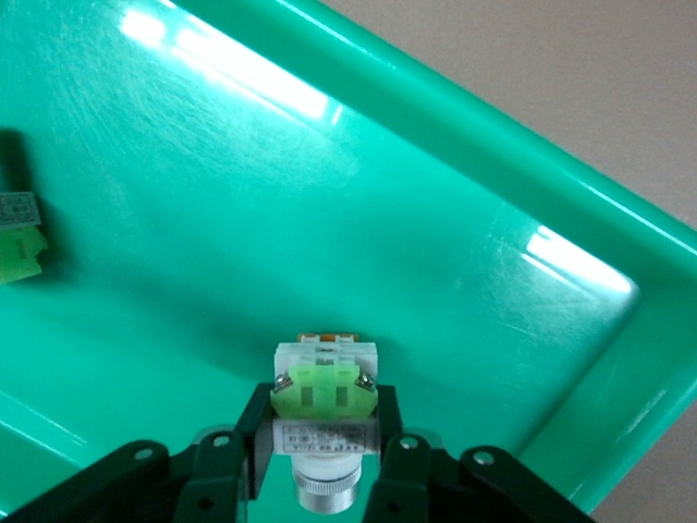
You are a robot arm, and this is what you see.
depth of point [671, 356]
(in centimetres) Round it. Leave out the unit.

15

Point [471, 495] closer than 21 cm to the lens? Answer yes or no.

Yes

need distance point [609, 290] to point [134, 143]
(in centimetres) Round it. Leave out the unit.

20

